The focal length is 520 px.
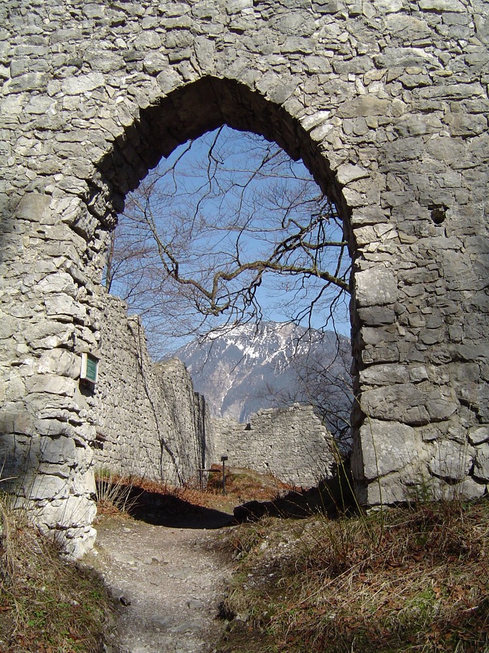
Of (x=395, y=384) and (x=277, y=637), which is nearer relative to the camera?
(x=277, y=637)

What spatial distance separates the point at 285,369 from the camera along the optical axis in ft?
36.2

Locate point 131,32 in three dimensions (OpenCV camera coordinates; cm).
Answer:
(-112, -289, 514)

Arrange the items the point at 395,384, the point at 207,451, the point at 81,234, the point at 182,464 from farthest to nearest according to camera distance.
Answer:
the point at 207,451 > the point at 182,464 > the point at 81,234 > the point at 395,384

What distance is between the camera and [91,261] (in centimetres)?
512

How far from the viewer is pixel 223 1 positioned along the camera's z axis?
5145mm

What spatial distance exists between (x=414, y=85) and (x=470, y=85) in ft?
1.66

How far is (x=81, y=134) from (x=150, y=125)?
2.33ft

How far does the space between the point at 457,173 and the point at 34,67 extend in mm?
4174

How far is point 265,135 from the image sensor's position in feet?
18.3

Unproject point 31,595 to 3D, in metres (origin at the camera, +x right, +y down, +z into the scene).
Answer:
(-1.31, 1.65, 3.20)

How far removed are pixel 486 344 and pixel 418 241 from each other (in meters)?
1.02

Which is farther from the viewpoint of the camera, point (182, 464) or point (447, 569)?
point (182, 464)

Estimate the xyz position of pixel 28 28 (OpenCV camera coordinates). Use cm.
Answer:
(-219, -301, 528)

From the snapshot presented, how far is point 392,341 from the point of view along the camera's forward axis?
426 cm

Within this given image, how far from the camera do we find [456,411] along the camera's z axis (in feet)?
13.2

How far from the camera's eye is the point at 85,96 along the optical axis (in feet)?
16.4

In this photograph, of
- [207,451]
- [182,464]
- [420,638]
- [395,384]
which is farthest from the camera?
[207,451]

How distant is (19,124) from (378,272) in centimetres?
366

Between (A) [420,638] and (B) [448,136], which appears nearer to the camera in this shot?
(A) [420,638]

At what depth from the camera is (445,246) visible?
441 centimetres

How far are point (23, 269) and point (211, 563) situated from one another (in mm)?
3223

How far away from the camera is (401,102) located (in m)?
4.78
